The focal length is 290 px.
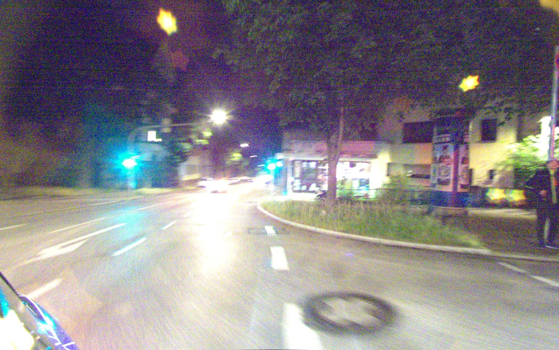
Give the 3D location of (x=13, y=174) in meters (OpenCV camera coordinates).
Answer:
(-25.96, 0.05, 28.78)

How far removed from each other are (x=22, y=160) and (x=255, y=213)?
1159 inches

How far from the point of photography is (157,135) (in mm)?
32634

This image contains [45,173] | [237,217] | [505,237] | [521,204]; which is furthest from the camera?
[45,173]

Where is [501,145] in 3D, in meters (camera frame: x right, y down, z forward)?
(11.77, -1.44, 15.11)

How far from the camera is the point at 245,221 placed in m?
10.9

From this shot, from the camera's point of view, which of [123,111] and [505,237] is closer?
[505,237]

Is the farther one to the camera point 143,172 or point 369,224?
point 143,172

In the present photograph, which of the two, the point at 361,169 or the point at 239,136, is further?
the point at 239,136

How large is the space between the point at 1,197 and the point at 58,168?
15.5 m

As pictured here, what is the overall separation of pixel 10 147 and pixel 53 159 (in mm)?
3531

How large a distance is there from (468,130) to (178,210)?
1316cm

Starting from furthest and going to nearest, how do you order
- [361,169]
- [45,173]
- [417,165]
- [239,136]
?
[239,136] > [45,173] > [361,169] > [417,165]

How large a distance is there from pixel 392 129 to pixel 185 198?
15990 millimetres

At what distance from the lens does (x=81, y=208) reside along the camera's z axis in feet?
47.9

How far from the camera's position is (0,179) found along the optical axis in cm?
2344

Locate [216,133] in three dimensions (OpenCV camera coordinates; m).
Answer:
(-12.68, -8.36, 62.29)

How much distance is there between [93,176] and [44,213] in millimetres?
20309

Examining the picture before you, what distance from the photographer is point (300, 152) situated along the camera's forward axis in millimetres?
19612

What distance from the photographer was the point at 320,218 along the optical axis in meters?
9.19

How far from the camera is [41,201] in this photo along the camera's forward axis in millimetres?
15781

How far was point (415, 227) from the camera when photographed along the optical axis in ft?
22.8

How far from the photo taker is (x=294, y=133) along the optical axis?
31418mm
